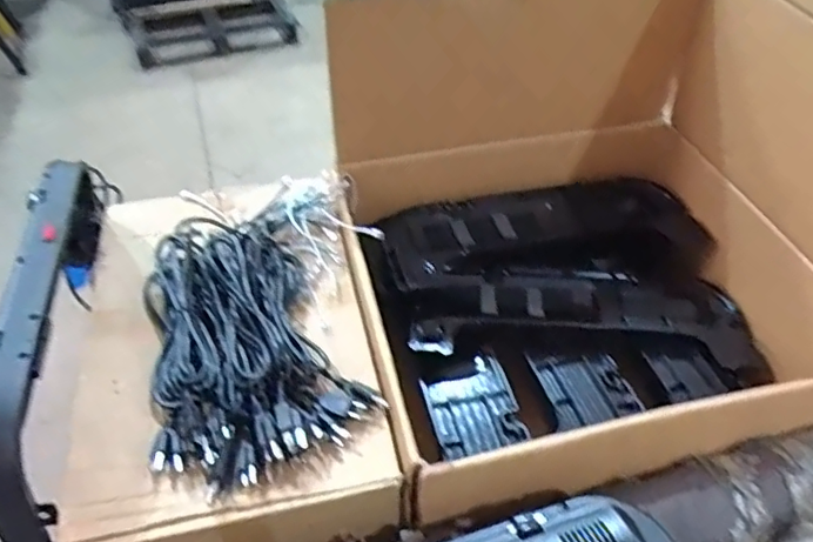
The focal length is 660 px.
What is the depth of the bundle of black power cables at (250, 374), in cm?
79.5
